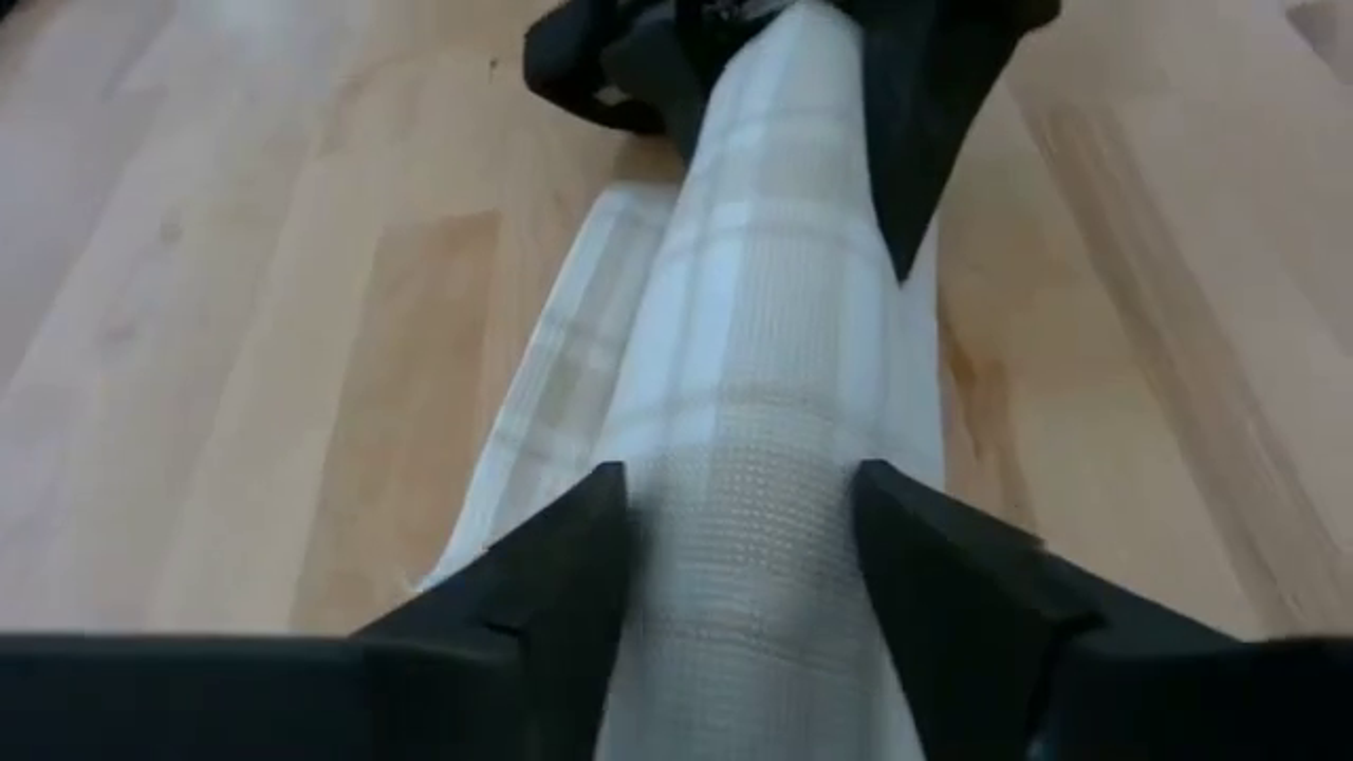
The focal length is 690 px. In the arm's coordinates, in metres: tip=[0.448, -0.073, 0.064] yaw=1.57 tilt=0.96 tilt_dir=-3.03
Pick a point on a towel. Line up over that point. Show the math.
Towel: pixel (772, 381)
Where the gripper would land: (745, 506)
Error right in the image ≈ 0.006 m
Error up in the image ≈ 0.020 m
Image right, in the arm's axes = (cos(yaw), sin(yaw)) = (cos(1.57), sin(1.57)) = (0.001, 1.000)
Image up, in the arm's axes = (-sin(yaw), cos(yaw)) = (-1.000, 0.001)
Move = error right × image right + error up × image up = 0.006 × (0.001, 1.000) + 0.020 × (-1.000, 0.001) = (-0.020, 0.006) m
Goal = tip + move = (0.448, -0.073) + (-0.020, 0.006) = (0.428, -0.067) m
Length of the move = √((-0.020)² + 0.006²) = 0.021 m
Lined up already (within 0.02 m)? 0.021 ≥ 0.02, so no
